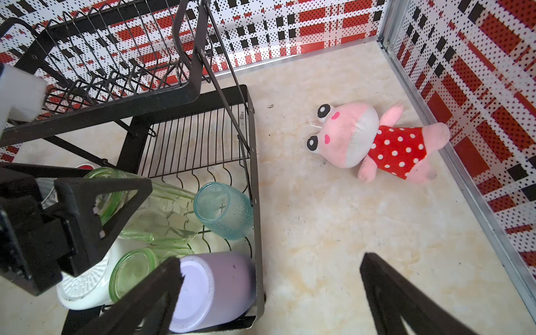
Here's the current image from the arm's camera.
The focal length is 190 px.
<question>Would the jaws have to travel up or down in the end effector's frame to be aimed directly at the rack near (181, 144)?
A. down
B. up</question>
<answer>A.</answer>
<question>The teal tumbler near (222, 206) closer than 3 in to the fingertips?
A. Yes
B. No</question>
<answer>B.</answer>
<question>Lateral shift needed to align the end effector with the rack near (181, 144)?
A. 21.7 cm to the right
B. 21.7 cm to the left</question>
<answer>B.</answer>
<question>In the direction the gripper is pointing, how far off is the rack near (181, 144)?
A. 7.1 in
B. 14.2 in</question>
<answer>B.</answer>
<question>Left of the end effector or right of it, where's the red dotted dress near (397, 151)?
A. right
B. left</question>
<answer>A.</answer>
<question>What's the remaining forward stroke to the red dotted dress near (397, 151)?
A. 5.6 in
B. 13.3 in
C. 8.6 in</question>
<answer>C.</answer>
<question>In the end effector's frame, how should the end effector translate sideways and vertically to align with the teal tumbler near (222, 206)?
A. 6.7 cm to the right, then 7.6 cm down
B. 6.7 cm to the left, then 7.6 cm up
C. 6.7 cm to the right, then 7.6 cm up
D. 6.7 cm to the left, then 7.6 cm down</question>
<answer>D.</answer>
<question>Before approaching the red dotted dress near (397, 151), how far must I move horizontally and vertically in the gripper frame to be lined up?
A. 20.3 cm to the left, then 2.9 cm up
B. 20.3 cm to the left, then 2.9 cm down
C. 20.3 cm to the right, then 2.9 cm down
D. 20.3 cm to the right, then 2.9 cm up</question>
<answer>C.</answer>
